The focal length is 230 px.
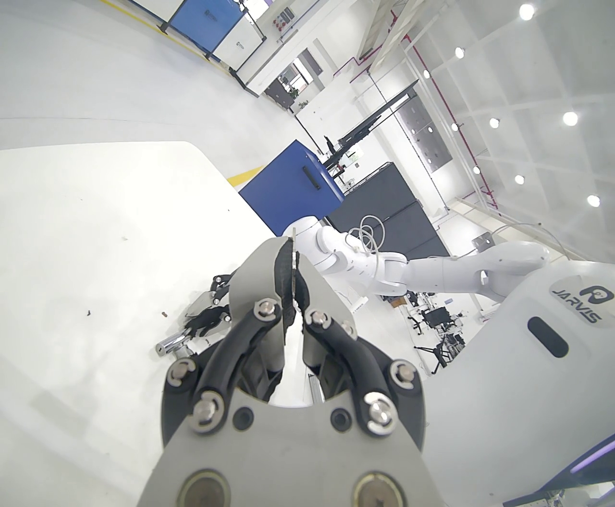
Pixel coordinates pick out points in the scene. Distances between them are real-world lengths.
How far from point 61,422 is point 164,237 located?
29.9 cm

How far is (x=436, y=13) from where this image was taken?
375.3 centimetres

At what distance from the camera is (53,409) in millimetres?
187

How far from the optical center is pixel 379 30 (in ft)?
17.413

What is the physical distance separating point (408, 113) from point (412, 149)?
0.895 meters

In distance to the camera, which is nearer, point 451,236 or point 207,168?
point 207,168

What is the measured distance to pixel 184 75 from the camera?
2797mm

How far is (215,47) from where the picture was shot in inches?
156.28

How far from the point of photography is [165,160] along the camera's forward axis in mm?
546

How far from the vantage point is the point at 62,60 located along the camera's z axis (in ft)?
4.105

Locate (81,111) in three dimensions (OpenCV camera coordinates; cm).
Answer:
(-120.9, -83.5, 120.3)

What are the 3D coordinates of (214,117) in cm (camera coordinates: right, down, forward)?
(-99.9, -174.4, 280.9)

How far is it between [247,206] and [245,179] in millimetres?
1937

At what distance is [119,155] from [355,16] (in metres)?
7.706

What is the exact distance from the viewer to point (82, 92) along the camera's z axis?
1268mm

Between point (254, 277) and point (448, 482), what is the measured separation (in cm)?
46.1

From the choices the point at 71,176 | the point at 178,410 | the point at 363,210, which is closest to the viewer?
the point at 178,410

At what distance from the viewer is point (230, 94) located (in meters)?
4.109

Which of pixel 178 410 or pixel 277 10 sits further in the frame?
pixel 277 10

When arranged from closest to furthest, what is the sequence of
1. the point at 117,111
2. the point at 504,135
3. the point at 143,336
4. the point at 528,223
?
the point at 143,336 → the point at 117,111 → the point at 504,135 → the point at 528,223

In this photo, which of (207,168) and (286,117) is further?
(286,117)

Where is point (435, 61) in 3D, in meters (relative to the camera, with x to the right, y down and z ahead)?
(3.180, -4.423, 4.829)

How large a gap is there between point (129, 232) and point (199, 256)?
0.435ft
